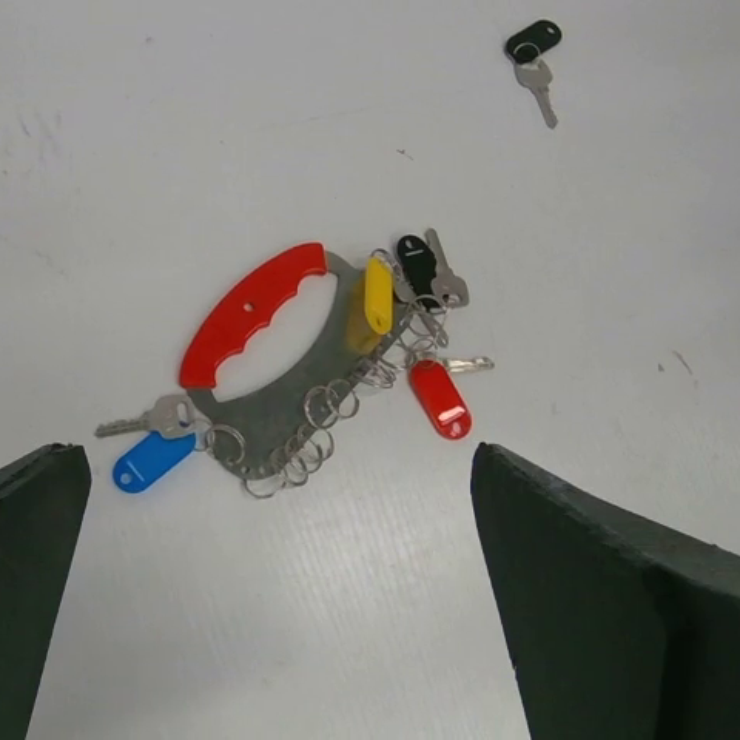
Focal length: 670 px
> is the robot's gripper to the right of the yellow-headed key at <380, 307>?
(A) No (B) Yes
A
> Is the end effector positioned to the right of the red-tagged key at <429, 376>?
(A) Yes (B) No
B
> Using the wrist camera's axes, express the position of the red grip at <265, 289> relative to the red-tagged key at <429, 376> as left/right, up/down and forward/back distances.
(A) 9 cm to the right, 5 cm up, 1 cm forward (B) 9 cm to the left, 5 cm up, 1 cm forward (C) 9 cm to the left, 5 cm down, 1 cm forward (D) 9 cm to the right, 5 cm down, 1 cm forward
B
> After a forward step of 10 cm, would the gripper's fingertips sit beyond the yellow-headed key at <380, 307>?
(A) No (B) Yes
A
